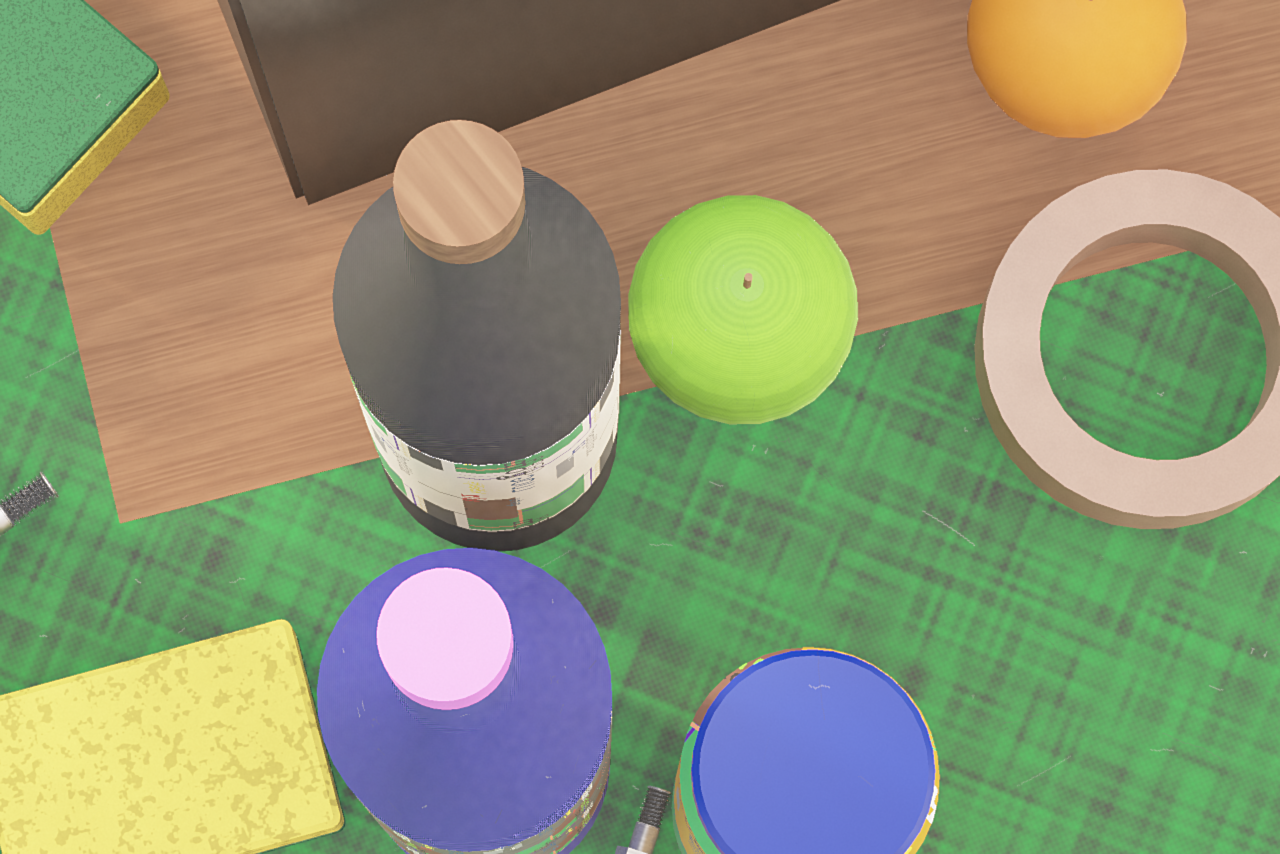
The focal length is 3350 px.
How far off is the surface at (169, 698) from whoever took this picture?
1023 mm
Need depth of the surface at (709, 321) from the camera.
1008 mm
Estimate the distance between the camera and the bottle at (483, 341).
839 mm
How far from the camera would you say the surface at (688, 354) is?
1013 mm
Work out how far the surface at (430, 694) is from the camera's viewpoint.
747 mm
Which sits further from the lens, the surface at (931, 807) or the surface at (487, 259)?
The surface at (931, 807)
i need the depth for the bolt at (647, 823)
1033 mm
